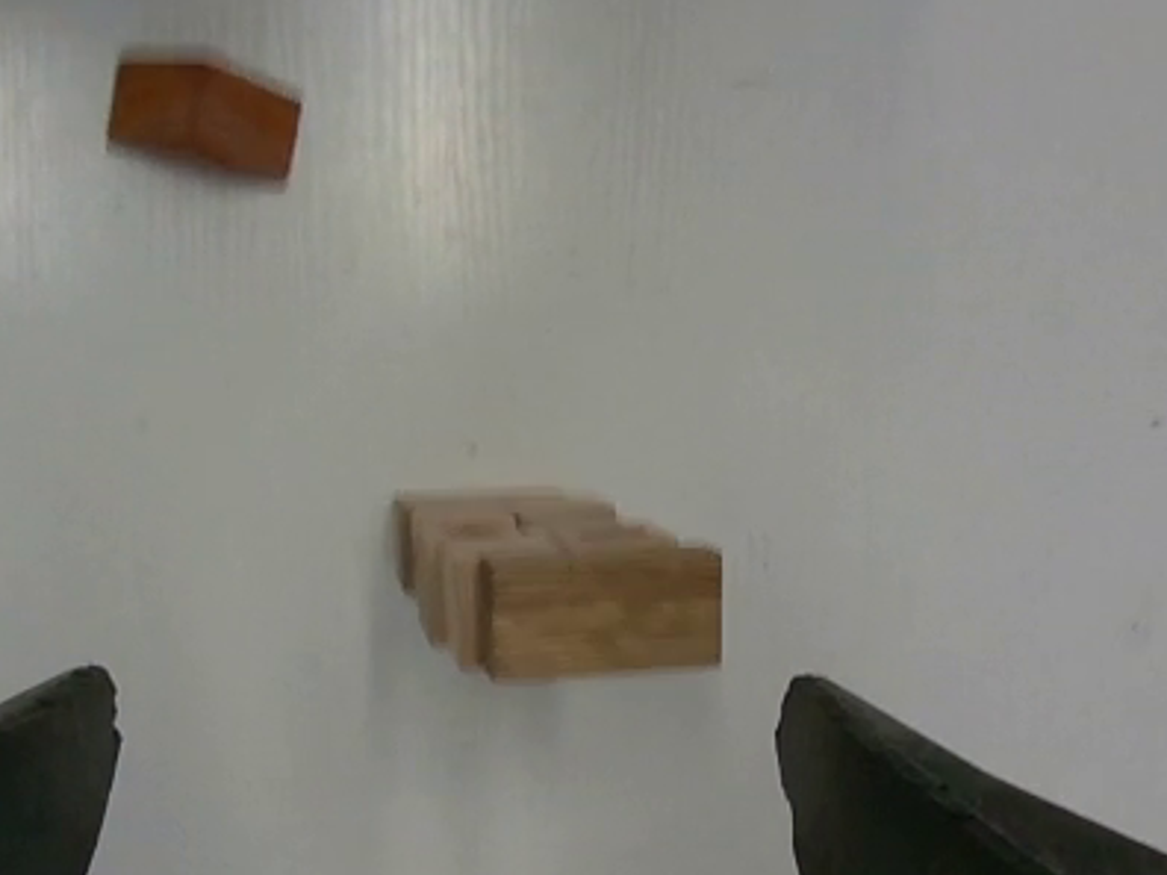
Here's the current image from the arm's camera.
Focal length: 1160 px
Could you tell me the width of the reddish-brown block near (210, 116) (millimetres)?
29 millimetres
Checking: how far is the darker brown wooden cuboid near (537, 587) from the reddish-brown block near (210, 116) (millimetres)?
186 millimetres
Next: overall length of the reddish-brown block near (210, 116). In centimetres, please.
5.8 centimetres
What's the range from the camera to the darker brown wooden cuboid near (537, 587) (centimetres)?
28.4 centimetres
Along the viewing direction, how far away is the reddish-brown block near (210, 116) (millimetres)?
354 millimetres
